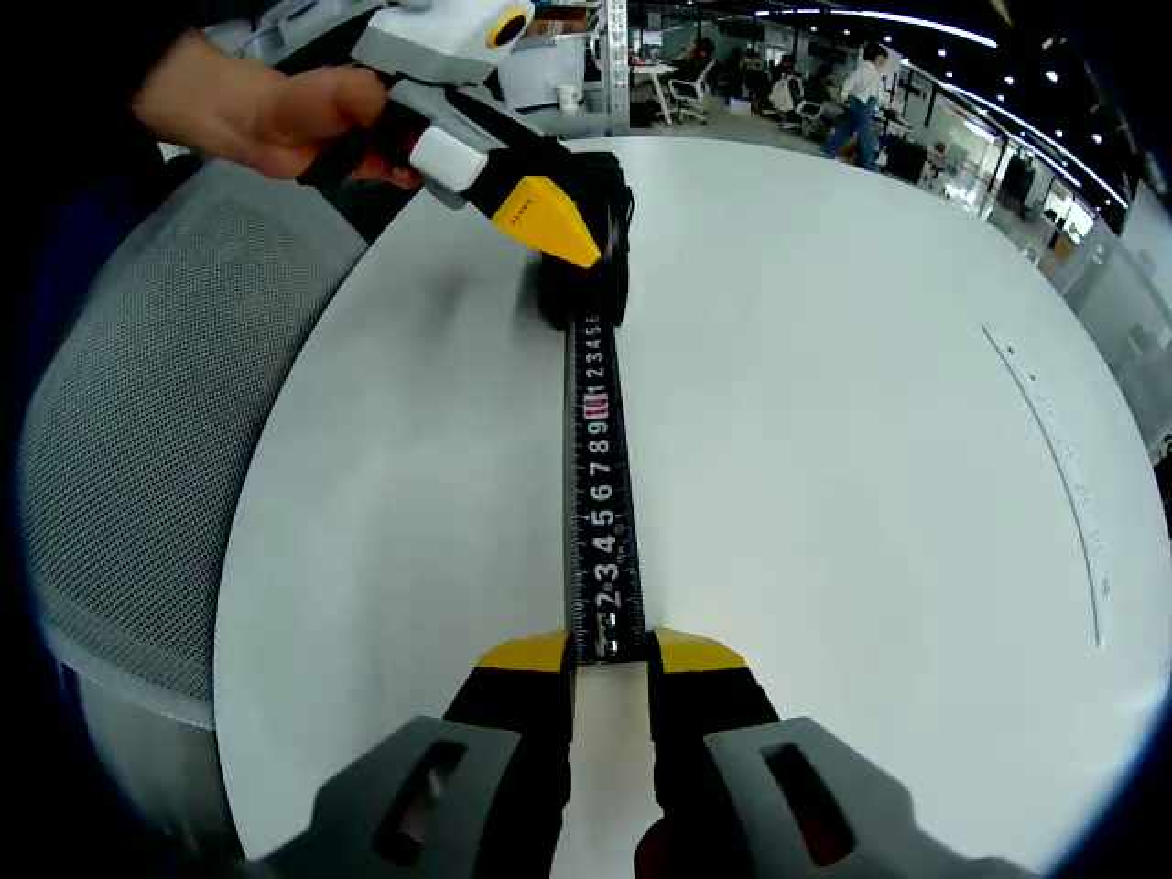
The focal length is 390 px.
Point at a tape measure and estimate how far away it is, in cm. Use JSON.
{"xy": [605, 585], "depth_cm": 12.1}
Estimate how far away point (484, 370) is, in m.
0.195
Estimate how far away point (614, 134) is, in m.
0.772
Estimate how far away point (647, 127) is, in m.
3.018
